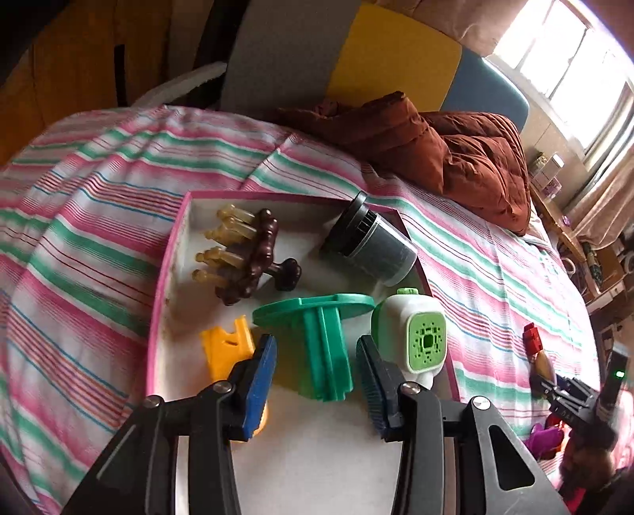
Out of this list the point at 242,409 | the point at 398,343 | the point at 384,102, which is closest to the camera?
the point at 242,409

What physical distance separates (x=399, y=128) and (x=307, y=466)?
350mm

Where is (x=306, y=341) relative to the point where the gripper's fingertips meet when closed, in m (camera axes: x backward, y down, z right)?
(-0.001, 0.001, -0.004)

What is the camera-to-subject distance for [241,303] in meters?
0.16

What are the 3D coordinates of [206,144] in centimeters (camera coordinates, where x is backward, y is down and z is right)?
(-25.0, -16.6, -13.5)

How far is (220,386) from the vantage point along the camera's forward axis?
74 millimetres

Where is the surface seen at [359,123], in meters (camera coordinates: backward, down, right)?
(-0.263, -0.196, 0.057)

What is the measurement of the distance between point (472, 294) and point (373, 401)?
23.0 cm

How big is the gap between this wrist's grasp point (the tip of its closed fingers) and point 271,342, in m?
0.03

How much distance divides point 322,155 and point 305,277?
189 mm

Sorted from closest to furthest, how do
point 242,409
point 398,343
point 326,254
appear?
point 242,409, point 398,343, point 326,254

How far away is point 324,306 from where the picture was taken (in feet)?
0.45

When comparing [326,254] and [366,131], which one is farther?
[366,131]

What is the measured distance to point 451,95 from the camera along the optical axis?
560mm

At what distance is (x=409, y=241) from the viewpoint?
17.9cm

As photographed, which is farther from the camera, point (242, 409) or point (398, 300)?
point (398, 300)

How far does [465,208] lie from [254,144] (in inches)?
13.18

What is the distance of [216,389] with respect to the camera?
72 millimetres

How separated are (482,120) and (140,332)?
29.37 inches

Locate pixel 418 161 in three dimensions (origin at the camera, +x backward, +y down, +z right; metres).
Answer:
(-0.279, -0.153, 0.139)

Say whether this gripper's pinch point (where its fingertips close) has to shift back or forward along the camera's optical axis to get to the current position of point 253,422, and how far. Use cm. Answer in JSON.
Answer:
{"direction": "back", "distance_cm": 6.4}

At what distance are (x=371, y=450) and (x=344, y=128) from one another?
0.34 meters

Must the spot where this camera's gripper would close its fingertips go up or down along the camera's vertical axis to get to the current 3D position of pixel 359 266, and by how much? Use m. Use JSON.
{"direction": "up", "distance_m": 0.043}

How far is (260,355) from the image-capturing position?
9.7 centimetres

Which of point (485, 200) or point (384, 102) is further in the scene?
point (485, 200)

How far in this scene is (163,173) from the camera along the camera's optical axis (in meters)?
0.21

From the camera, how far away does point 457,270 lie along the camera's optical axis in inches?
9.86
